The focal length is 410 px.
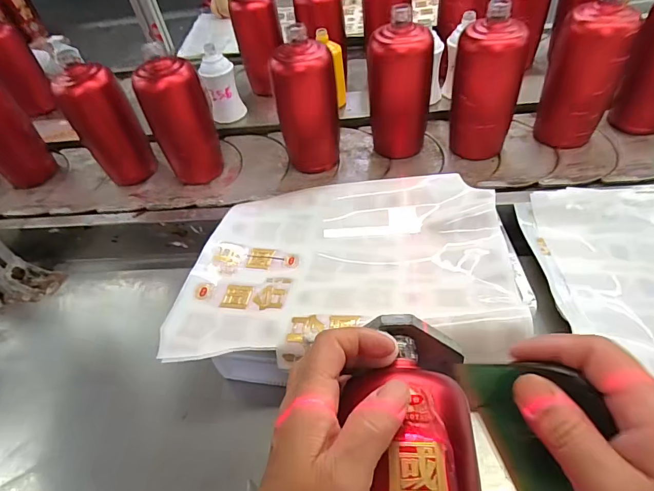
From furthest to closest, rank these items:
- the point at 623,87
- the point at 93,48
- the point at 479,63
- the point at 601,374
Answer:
the point at 93,48, the point at 623,87, the point at 479,63, the point at 601,374

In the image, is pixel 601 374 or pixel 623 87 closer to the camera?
pixel 601 374

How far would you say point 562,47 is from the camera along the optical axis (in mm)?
511

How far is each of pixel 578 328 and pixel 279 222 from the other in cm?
32.1

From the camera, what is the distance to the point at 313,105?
530 millimetres

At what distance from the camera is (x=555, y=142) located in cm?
57.0

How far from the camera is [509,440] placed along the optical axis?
21.7 cm

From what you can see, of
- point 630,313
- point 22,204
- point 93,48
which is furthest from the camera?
point 93,48

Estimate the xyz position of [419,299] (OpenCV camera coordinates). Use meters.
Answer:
(0.083, 0.048, 0.365)

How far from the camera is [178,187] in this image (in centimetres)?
61.6

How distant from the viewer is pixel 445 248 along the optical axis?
0.422 m

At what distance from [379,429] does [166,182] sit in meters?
0.541

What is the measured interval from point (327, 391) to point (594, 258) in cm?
36.6

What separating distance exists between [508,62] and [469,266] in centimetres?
26.3

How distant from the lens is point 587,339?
0.198m

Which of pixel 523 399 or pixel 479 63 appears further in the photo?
pixel 479 63

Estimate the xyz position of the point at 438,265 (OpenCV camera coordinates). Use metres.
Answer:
(0.111, 0.020, 0.408)

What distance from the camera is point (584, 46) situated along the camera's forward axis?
0.492m

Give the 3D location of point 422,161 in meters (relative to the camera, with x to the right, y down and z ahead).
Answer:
(0.139, -0.123, 0.596)

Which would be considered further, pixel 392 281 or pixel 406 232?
pixel 406 232

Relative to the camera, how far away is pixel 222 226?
473mm

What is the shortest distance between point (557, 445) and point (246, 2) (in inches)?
29.54

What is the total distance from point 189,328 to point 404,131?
1.263 ft
